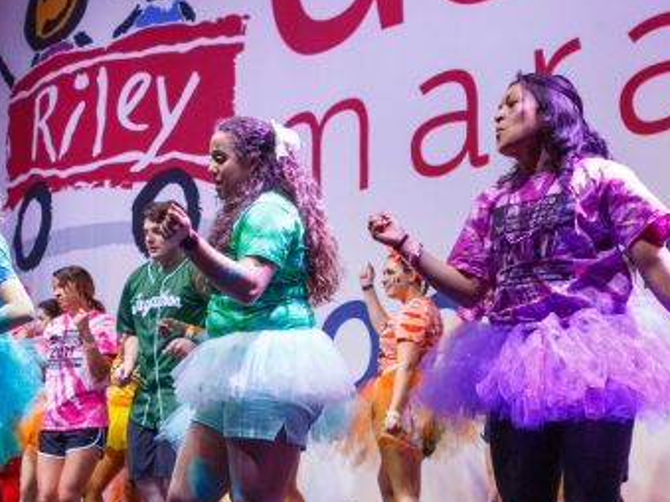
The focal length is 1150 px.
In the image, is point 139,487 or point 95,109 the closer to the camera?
point 139,487

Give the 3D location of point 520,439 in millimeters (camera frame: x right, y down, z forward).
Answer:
(409, 417, 2568)

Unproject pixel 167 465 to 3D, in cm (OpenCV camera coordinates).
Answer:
(-75, 96, 511)

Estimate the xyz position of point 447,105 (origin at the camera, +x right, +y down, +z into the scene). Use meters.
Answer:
(0.57, -0.74, 5.90)

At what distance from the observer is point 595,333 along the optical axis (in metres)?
2.51

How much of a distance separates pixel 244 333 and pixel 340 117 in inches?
140

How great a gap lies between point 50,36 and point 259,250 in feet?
20.1

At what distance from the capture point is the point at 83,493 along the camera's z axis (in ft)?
19.6

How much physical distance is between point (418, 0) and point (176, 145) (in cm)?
203

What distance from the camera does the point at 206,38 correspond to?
24.0 feet

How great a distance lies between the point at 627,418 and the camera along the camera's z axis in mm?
2492

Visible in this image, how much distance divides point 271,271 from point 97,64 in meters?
5.57

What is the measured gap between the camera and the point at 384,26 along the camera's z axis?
6269 millimetres

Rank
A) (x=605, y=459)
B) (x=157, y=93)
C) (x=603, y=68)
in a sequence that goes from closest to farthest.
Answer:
(x=605, y=459), (x=603, y=68), (x=157, y=93)

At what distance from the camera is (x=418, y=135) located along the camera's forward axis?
6.03m

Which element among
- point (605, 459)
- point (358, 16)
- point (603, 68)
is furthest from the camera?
point (358, 16)

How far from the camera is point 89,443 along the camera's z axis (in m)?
5.71

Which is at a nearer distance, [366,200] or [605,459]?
[605,459]

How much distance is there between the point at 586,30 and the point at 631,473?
202 centimetres

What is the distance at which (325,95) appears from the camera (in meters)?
6.53

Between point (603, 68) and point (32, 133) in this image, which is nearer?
point (603, 68)

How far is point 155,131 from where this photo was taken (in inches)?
298

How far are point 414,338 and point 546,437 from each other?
7.69 feet
